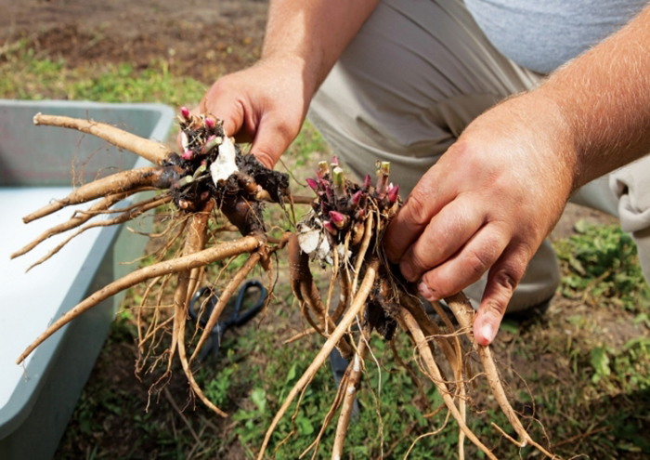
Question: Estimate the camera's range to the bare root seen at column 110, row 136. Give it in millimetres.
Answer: 601 mm

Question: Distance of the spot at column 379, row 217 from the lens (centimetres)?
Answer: 52.7 cm

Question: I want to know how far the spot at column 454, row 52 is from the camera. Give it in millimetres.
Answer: 698 mm

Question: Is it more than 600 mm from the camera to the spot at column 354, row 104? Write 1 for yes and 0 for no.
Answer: 1

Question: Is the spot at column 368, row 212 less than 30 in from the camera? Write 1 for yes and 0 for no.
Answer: 1

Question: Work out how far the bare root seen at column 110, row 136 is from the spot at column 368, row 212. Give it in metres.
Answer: 0.224 m

